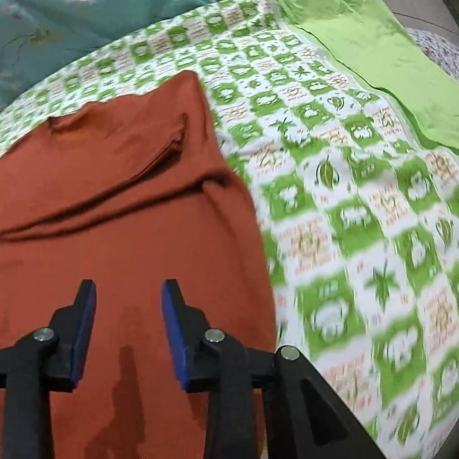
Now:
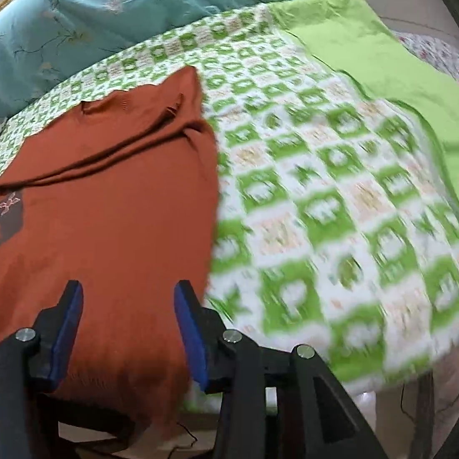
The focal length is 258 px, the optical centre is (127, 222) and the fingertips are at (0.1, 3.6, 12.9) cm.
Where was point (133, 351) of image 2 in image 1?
out of view
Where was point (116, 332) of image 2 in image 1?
out of view
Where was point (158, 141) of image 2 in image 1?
[162, 197]
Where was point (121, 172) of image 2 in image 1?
[109, 239]
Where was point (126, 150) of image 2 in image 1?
[114, 205]
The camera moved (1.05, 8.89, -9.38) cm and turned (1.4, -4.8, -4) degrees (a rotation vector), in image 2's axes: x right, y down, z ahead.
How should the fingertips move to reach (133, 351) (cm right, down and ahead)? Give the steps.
Same point in image 1: out of view, so can't triangulate
Estimated depth: about 15.9 cm
Right of the camera: about 0.4 cm
Down from the camera: about 8.7 cm
From the fingertips = (right, down, depth) - fingertips = (0.4, 8.7, 15.9) - (0.1, 3.6, 12.9) = (0.3, 5.1, 3.0) cm
Would the fingertips close on that exact spot? no
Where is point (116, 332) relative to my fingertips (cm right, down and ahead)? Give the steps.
Same point in image 1: out of view, so can't triangulate
Estimated depth: about 17.5 cm
Right of the camera: about -0.8 cm
Down from the camera: about 8.0 cm
From the fingertips = (right, down, depth) - fingertips = (-0.8, 8.0, 17.5) - (0.1, 3.6, 12.9) = (-0.9, 4.4, 4.6) cm
Would the fingertips close on that exact spot? no
